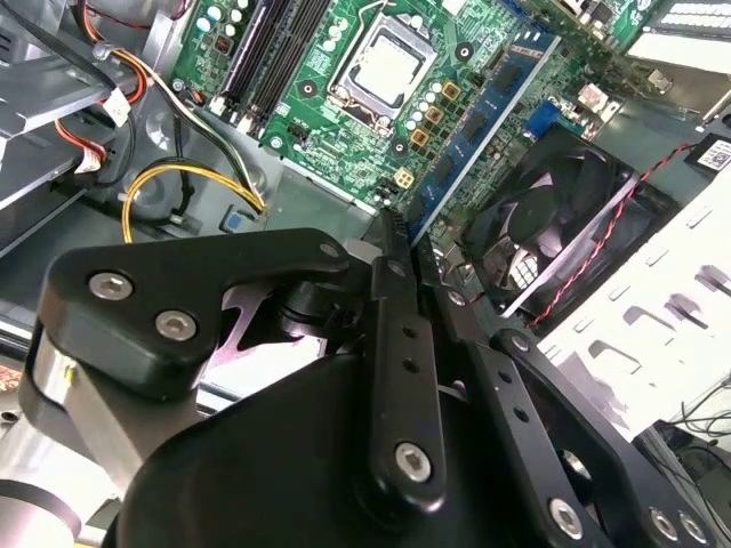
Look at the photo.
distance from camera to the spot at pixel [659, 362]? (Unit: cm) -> 46.7
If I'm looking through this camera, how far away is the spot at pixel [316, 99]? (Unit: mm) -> 306
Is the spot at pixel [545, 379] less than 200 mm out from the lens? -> Yep
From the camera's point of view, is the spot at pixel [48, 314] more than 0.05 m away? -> Yep
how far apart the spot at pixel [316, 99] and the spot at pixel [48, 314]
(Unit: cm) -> 26.6
